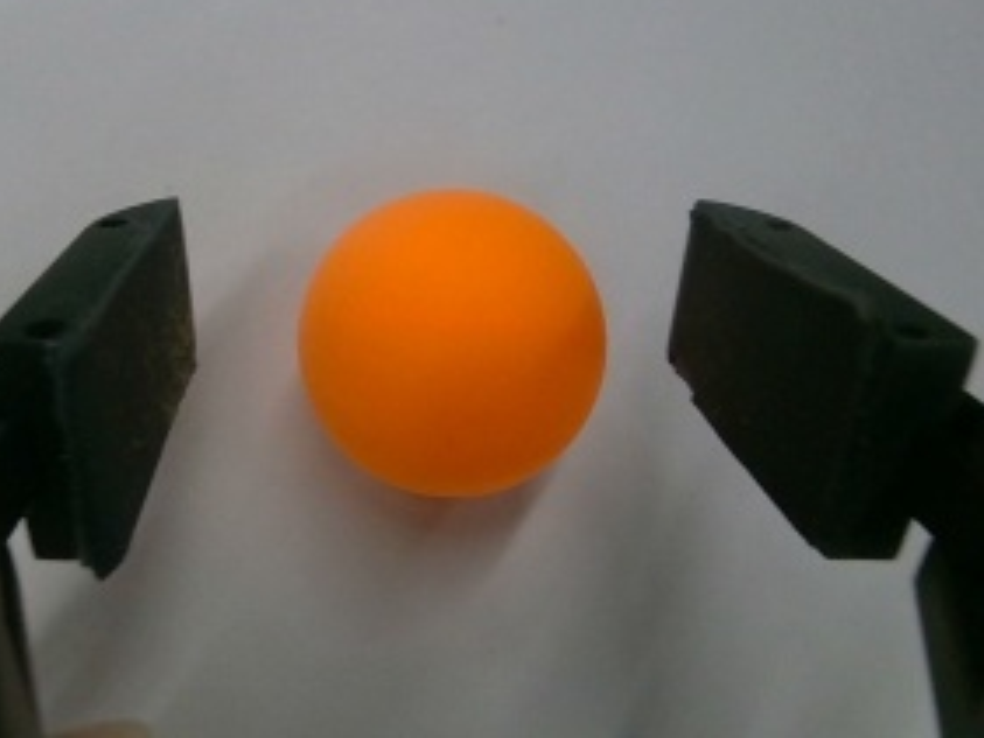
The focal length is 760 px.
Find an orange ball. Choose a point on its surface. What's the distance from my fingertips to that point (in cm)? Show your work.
Where the fingertips would meet: at (418, 285), depth: about 10.8 cm
Orange ball: at (449, 327), depth: about 8.3 cm
Forward = object depth - fingertip depth = 8.3 - 10.8 = -2.5 cm
Right of the fingertips: about 0.2 cm
Down from the fingertips: about 0.6 cm
Distance = sqrt(forward^2 + right^2 + down^2) = sqrt((-2.5)^2 + 0.2^2 + 0.6^2) = 2.6 cm
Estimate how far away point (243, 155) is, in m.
0.13
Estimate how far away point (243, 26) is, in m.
0.14
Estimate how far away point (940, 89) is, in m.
0.17
